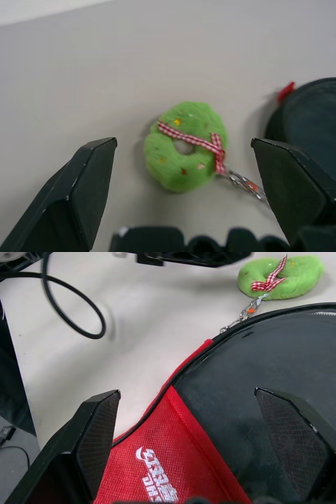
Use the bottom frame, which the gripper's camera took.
Where along the depth axis is the case @ x=173, y=472, counting from the camera?
[A] 585 millimetres [B] 146 millimetres [C] 293 millimetres [D] 73 millimetres
[B]
Where along the depth axis is pixel x=230, y=490, counting from the camera?
[A] 897 millimetres [B] 249 millimetres [C] 131 millimetres [D] 472 millimetres
[C]
Where along the depth axis is pixel x=95, y=384, counting from the camera?
[A] 101 millimetres [B] 963 millimetres [C] 214 millimetres [D] 454 millimetres
[C]
Where along the depth axis is pixel x=197, y=478, counting from the camera?
[A] 141 millimetres [B] 307 millimetres [C] 208 millimetres [D] 454 millimetres
[A]
Where along the depth axis is pixel x=149, y=326, counting from the camera?
[A] 110 millimetres [B] 240 millimetres
[B]
Where along the depth axis is pixel x=209, y=359, counting from the camera?
[A] 1594 millimetres [B] 772 millimetres [C] 181 millimetres [D] 374 millimetres
[C]
what is distance between pixel x=209, y=359 and the case @ x=173, y=472
[A] 95 millimetres [B] 167 millimetres
[A]
Who is nearer to the camera, pixel x=229, y=357 or pixel x=251, y=302?
[A] pixel x=229, y=357 [B] pixel x=251, y=302
[A]
